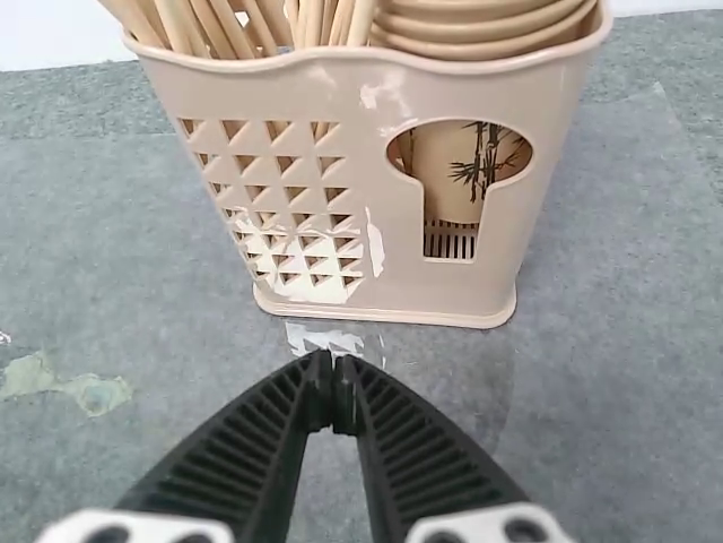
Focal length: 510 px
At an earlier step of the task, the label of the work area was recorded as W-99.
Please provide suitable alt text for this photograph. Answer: A black gripper in front of a beige utensil holder on a grey surface.
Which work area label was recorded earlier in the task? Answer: The recorded work area label was W-99.
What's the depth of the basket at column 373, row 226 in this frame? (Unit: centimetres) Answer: 20.4
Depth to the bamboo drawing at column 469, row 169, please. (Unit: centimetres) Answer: 17.7
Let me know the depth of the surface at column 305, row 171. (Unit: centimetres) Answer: 18.1
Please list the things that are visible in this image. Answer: Beige plastic holder, wooden sticks, stacked rounded items, grey surface, black gripper fingers
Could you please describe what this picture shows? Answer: A beige plastic holder containing wooden sticks and a stack of tan, rounded items stands on a grey surface, with the two black ribbed fingers of a gripper in front of it.
